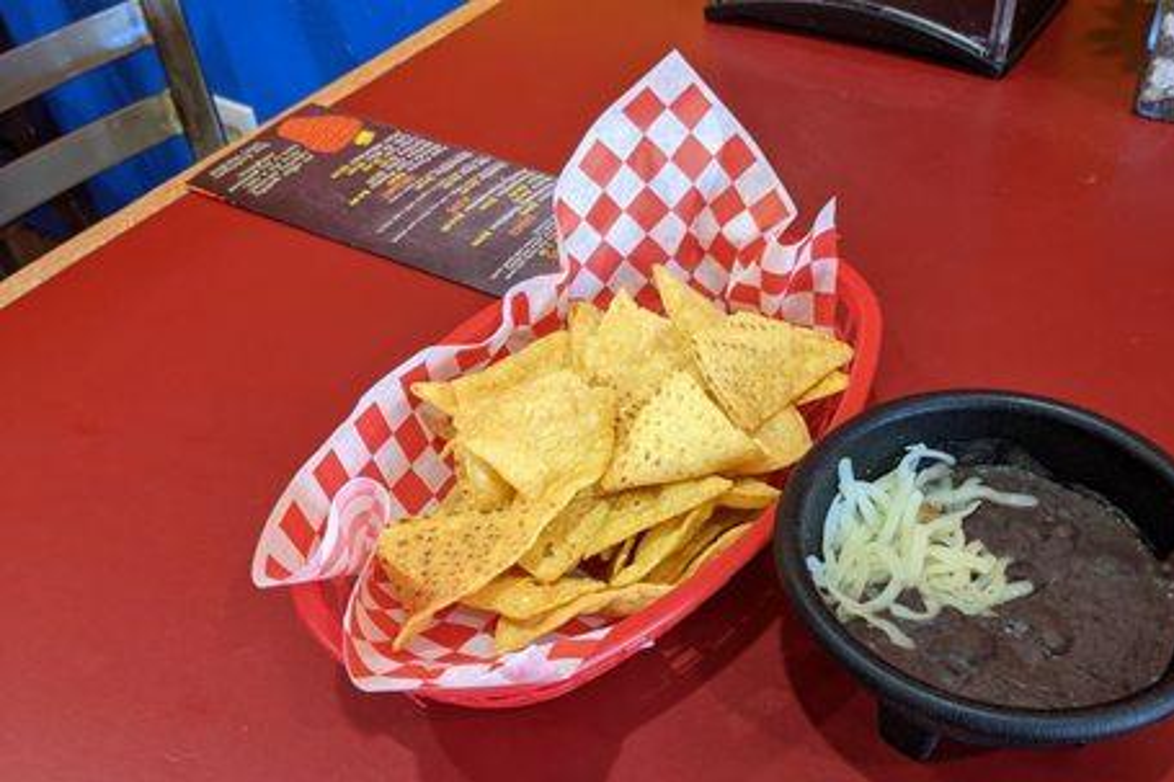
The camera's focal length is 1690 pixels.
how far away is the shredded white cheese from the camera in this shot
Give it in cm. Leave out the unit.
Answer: 54.8
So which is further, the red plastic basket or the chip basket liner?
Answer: chip basket liner
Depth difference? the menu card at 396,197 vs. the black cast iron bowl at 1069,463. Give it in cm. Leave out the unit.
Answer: 24.6
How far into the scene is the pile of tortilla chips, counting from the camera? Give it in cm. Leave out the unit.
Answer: 58.6
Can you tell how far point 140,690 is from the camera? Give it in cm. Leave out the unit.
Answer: 58.9
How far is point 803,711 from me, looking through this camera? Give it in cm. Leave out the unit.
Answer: 57.3
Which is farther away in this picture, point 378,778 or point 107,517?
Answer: point 107,517
